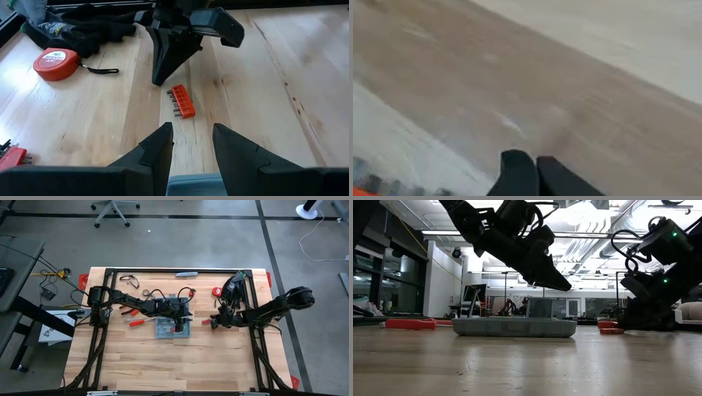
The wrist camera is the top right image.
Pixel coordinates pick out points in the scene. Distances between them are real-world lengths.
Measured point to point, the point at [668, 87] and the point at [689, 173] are 2.2 cm apart.
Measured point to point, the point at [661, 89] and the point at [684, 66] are 0.8 cm apart.
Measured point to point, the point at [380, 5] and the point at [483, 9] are 4.3 cm apart.
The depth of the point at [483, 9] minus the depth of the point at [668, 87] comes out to 2.8 cm.
